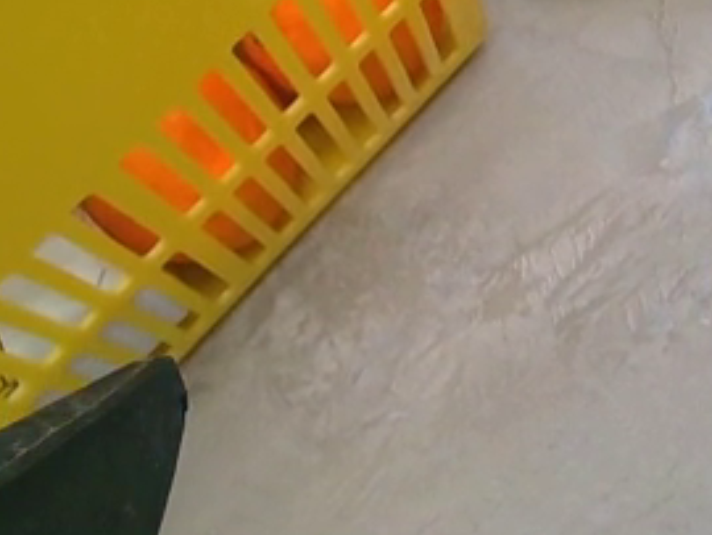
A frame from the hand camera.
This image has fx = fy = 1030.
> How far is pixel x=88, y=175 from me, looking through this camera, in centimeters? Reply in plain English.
The range from the camera to pixel x=88, y=175 is 28.9 cm.
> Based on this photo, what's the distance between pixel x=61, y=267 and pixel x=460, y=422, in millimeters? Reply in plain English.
Going straight from pixel x=61, y=267 to pixel x=460, y=422 covers 134 mm.
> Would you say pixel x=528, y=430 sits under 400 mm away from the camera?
yes
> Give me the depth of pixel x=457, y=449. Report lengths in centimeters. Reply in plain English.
Relative to the camera, pixel x=457, y=449 sits at a depth of 34.4 cm.
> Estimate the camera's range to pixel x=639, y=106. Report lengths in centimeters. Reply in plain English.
The z-distance from the camera to pixel x=639, y=106 is 35.8 cm.
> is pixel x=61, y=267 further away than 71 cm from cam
no
